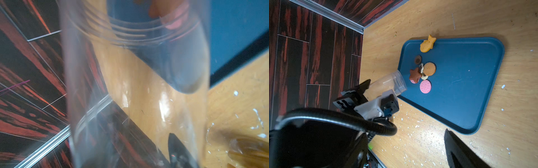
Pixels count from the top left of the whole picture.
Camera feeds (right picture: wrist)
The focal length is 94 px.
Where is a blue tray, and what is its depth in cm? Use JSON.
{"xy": [465, 87], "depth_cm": 24.2}
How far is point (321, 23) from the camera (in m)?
0.579
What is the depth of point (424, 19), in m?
0.337
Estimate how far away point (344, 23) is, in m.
0.657
